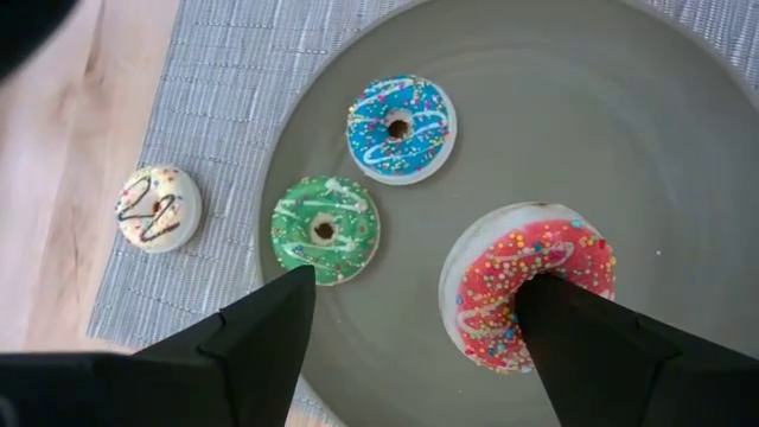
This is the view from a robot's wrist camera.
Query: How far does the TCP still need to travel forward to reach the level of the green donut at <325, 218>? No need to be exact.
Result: Around 7 cm.
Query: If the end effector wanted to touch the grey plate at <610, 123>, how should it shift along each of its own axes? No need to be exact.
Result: Right 8 cm, up 4 cm and forward 6 cm.
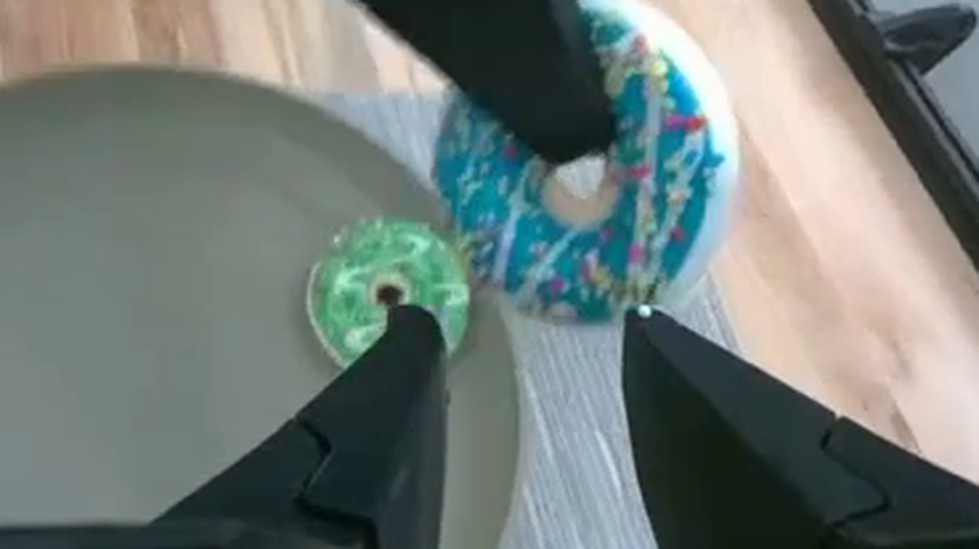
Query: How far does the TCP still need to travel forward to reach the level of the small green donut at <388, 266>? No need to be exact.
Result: Around 14 cm.
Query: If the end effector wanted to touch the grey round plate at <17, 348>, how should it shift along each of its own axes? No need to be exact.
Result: Left 13 cm, down 6 cm and forward 10 cm.
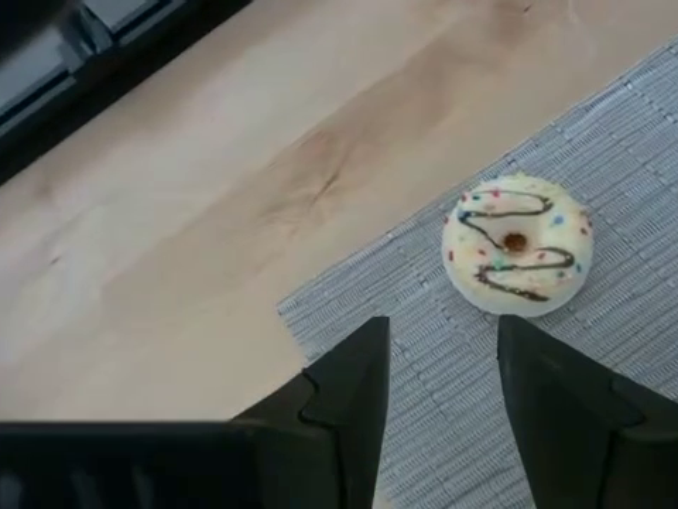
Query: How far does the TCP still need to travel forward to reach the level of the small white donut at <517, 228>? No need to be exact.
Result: Around 5 cm.
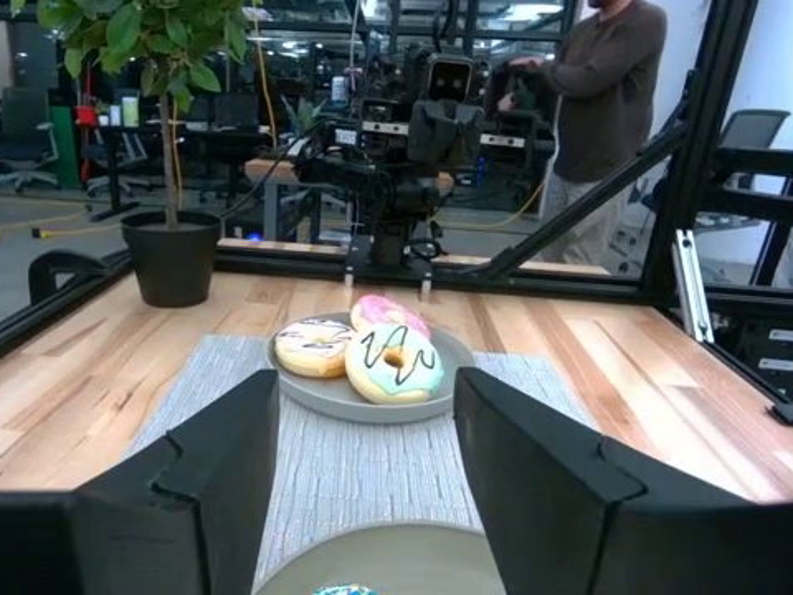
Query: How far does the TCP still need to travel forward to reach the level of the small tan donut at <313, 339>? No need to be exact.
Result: Around 36 cm.
